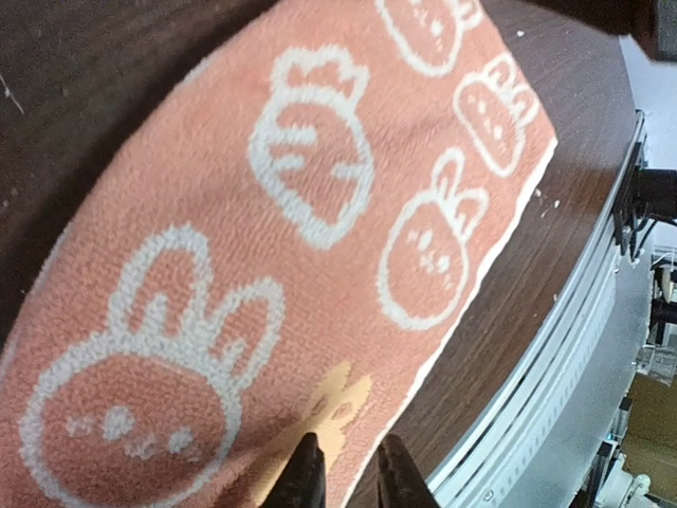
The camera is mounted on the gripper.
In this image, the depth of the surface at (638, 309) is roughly 483mm.
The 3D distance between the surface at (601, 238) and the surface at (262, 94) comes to 341mm.
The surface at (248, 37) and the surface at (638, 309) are 690mm apart.
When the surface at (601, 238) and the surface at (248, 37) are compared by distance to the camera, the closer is the surface at (248, 37).
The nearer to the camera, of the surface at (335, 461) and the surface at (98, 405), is the surface at (98, 405).
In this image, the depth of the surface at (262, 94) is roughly 85mm.
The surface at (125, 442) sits 70mm from the camera.
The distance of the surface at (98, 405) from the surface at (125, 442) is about 12mm.
